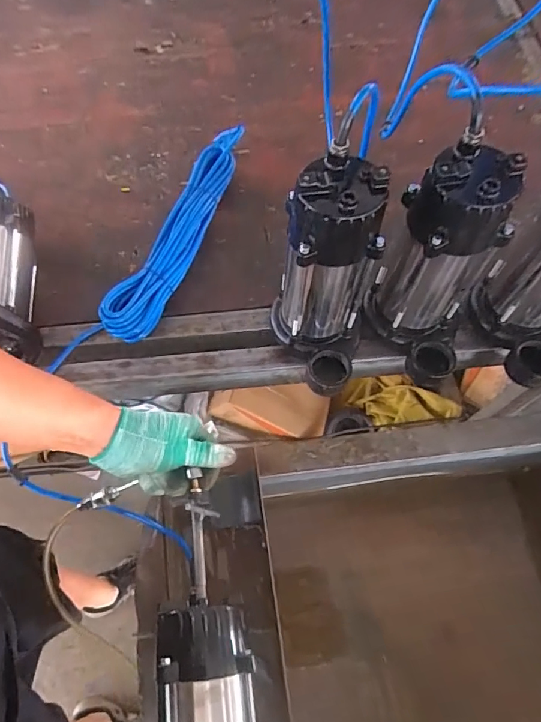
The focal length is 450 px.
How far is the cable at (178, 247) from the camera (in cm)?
67.6
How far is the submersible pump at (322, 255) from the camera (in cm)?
51.4
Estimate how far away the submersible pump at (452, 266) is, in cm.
51.5
